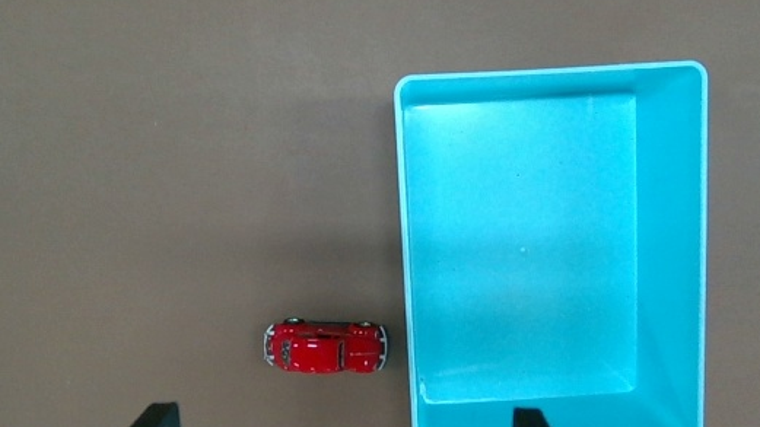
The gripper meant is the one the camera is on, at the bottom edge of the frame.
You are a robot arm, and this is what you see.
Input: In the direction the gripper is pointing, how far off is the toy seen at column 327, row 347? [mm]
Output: 341 mm
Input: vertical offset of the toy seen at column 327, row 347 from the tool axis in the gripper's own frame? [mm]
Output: down by 100 mm
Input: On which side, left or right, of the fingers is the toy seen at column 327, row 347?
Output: left
